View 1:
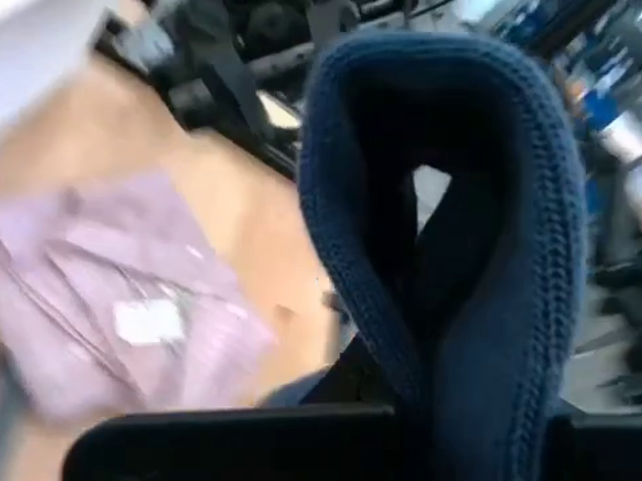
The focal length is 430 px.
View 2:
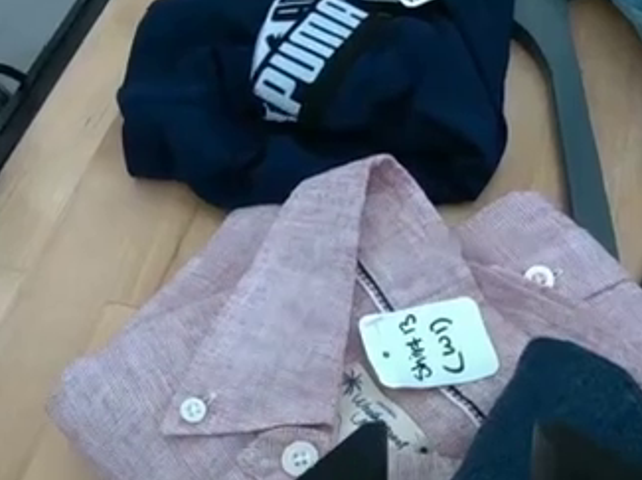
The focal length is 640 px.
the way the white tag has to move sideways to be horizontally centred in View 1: right.
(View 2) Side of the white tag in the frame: right.
